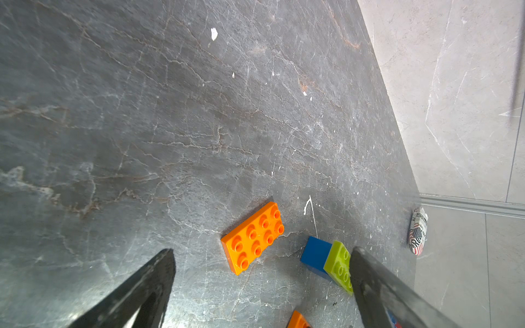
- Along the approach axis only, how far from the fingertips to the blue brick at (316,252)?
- 8.7 centimetres
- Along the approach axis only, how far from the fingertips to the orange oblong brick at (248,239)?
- 5.3 centimetres
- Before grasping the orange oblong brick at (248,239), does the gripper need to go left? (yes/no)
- yes
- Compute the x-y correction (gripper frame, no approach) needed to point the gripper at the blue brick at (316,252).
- right: 6.6 centimetres, then down: 10.9 centimetres
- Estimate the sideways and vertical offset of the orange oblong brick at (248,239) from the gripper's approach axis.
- left: 1.1 centimetres, then down: 4.8 centimetres
